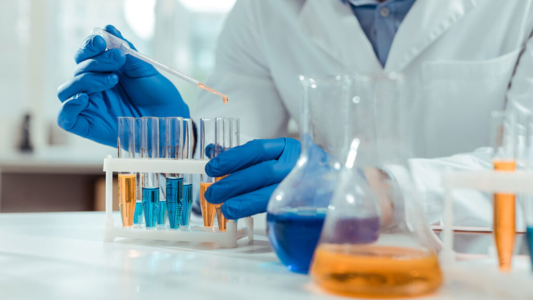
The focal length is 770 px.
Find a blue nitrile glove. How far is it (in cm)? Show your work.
Location: (113, 91)
Opposite edges: (57, 93), (177, 90)
Size in pixels = √((177 - 57)² + (93 - 90)²) = 120 px
Physical size ≈ 12.3 cm
Distance from the camera = focal length · physical size / size in pixels = 770 · 12.3 / 120 = 78.9 cm
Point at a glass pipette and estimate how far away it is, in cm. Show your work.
Location: (133, 53)
Opposite edges: (92, 30), (227, 99)
Size in pixels = √((227 - 92)² + (99 - 30)²) = 152 px
Physical size ≈ 14.7 cm
Distance from the camera = focal length · physical size / size in pixels = 770 · 14.7 / 152 = 74.5 cm
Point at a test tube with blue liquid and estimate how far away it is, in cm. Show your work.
Location: (174, 177)
Opposite edges: (173, 117), (175, 228)
Size in pixels = √((175 - 173)² + (228 - 117)²) = 111 px
Physical size ≈ 9.3 cm
Distance from the camera = focal length · physical size / size in pixels = 770 · 9.3 / 111 = 64.5 cm
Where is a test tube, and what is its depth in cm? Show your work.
Location: (503, 199)
Opposite edges: (503, 111), (505, 269)
Size in pixels = √((505 - 503)² + (269 - 111)²) = 158 px
Physical size ≈ 10.2 cm
Distance from the camera = focal length · physical size / size in pixels = 770 · 10.2 / 158 = 49.7 cm
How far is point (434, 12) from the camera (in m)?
0.93
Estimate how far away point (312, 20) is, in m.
0.98
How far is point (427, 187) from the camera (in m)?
0.76
